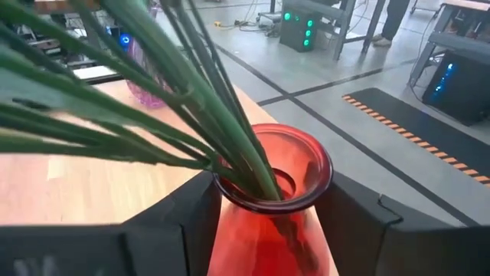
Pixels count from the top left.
Question: In the end effector frame, what up/down move lines me up with the vase seen at (x=269, y=241) in m?
Answer: down by 0.016 m

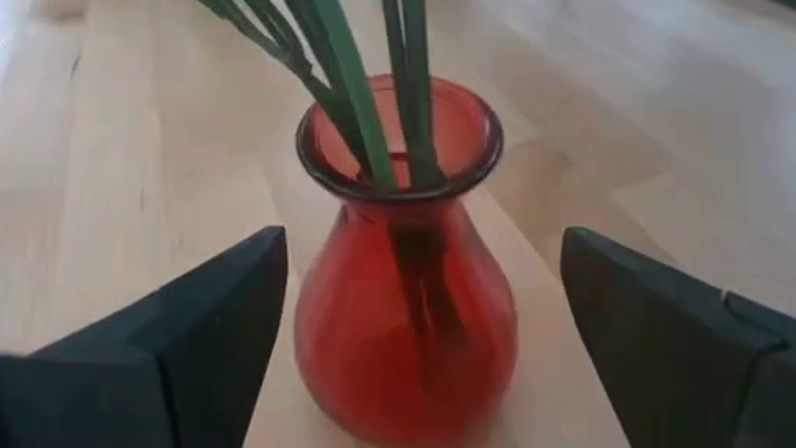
Question: In the end effector frame, what up/down move lines me up with the red vase?
Options: down by 0.021 m | up by 0.021 m
Answer: down by 0.021 m

